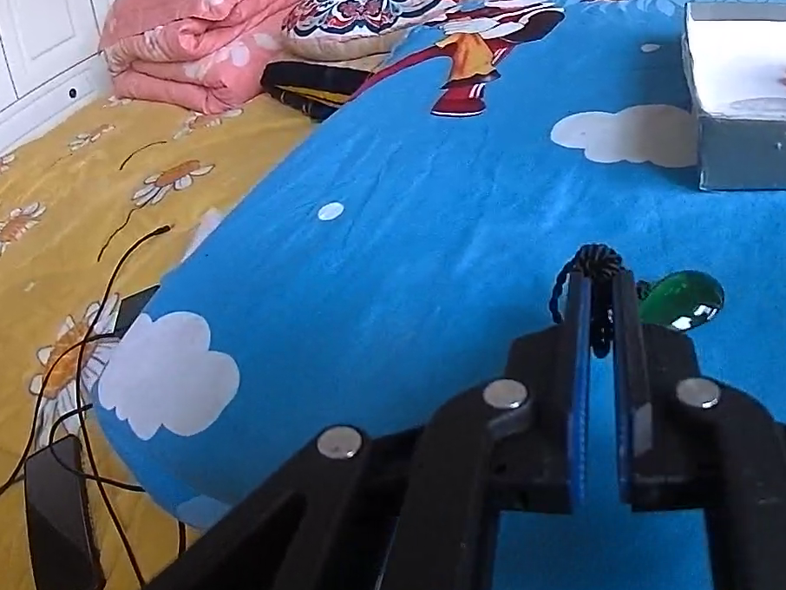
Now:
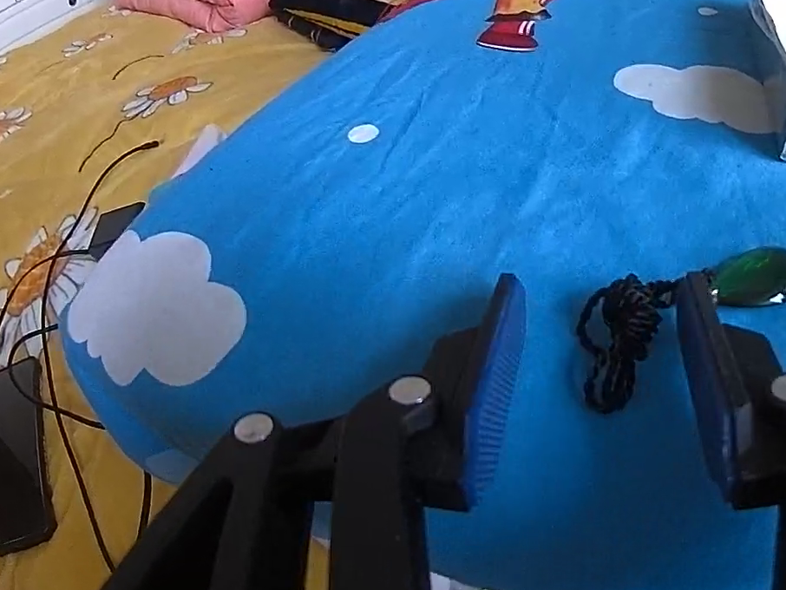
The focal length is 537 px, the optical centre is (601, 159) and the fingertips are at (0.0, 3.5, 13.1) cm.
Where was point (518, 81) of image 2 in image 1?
[464, 146]
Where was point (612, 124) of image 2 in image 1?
[544, 178]
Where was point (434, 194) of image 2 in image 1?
[385, 262]
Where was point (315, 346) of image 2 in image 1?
[290, 399]
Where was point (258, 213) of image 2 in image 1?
[242, 291]
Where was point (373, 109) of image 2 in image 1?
[338, 189]
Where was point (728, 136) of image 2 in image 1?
[652, 174]
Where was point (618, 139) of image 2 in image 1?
[548, 191]
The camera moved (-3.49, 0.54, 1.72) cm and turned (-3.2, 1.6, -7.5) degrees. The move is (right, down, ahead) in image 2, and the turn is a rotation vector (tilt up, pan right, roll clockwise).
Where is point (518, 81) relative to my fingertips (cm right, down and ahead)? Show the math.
In image 1: (464, 146)
Lens distortion: small
Corrected for the turn = (464, 146) rotated by (3.2, -1.6, 7.5) degrees = (452, 97)
Parallax in x = 452 - 518 = -66 px
Pixels from centre = 452 - 601 = -149 px
Depth = (focal length * move right - pixels from centre * move ahead) / parallax = (537 * (-3.49) - (-149) * 1.72) / (-66) = (-1874.13 - (-256.28)) / (-66) = -1617.85 / (-66) = 24.5 cm
Right of the camera = (x - centre x) * depth / focal length = (518 - 601) * 24.5 / 537 = -3.8 cm
Down from the camera = (y - centre y) * depth / focal length = (81 - 159) * 24.5 / 537 = -3.6 cm
From the fingertips = (right, down, depth) - fingertips = (-3.8, -3.6, 24.5) - (0.0, 3.5, 13.1) = (-3.8, -7.1, 11.4) cm
Would the fingertips close on that exact spot? no
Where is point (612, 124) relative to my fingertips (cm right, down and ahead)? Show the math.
In image 1: (544, 178)
Lens distortion: small
Corrected for the turn = (544, 178) rotated by (3.2, -1.6, 7.5) degrees = (529, 139)
Parallax in x = 529 - 612 = -83 px
Pixels from centre = 529 - 601 = -72 px
Depth = (focal length * move right - pixels from centre * move ahead) / parallax = (537 * (-3.49) - (-72) * 1.72) / (-83) = (-1874.13 - (-123.84)) / (-83) = -1750.29 / (-83) = 21.1 cm
Right of the camera = (x - centre x) * depth / focal length = (612 - 601) * 21.1 / 537 = 0.4 cm
Down from the camera = (y - centre y) * depth / focal length = (124 - 159) * 21.1 / 537 = -1.4 cm
From the fingertips = (right, down, depth) - fingertips = (0.4, -1.4, 21.1) - (0.0, 3.5, 13.1) = (0.4, -4.9, 8.0) cm
Would the fingertips close on that exact spot? no
